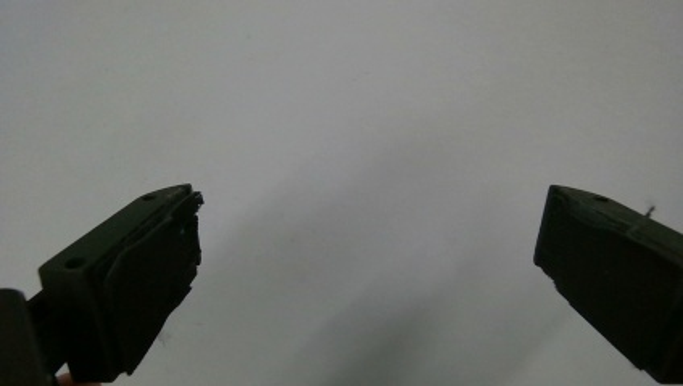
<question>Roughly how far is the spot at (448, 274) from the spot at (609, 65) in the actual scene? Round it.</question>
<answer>15 centimetres</answer>
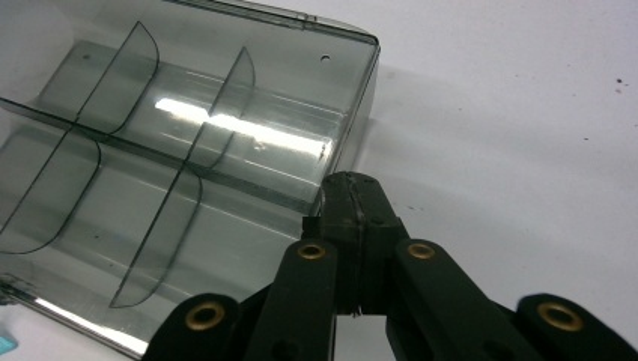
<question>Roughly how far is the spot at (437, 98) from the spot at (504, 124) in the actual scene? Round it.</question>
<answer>3 centimetres</answer>
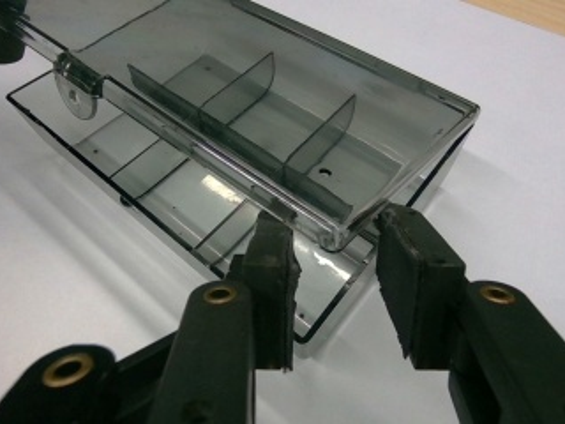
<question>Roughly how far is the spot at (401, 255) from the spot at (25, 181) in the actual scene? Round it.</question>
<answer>22 centimetres</answer>
